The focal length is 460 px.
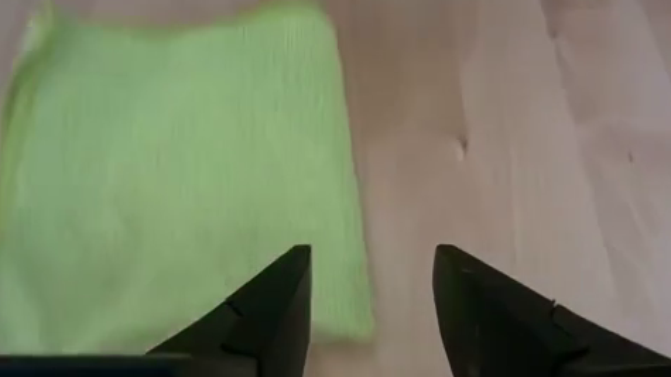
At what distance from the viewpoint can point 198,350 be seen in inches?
2.38

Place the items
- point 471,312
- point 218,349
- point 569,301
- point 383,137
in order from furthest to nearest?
point 383,137 > point 569,301 > point 471,312 > point 218,349

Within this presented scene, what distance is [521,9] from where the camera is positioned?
233 millimetres

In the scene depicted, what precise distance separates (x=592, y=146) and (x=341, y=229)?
11.7 cm

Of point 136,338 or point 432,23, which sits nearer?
point 136,338

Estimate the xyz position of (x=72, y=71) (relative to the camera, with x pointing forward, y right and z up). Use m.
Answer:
(0.232, -0.135, 0.060)

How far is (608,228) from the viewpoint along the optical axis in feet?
0.614

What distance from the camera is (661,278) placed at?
178mm

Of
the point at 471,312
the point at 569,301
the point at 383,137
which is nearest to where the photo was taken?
the point at 471,312

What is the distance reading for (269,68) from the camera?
226 millimetres

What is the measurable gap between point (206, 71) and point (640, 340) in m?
0.220

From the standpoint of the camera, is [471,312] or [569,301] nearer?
[471,312]

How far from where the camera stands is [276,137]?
210 mm

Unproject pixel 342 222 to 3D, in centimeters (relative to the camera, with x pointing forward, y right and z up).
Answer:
(19.3, 0.3, -1.4)

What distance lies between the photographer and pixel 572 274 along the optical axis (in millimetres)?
180

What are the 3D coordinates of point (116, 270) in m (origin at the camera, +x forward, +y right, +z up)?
(0.190, -0.092, -0.034)

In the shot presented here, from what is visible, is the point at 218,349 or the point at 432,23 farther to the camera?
the point at 432,23

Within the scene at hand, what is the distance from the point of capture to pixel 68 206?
202 millimetres

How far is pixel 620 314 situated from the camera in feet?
0.571

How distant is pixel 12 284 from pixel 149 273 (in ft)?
0.195

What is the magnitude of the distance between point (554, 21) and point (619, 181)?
8.8 centimetres

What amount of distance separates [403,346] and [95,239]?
13.7 cm

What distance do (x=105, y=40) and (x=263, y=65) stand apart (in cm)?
8.8
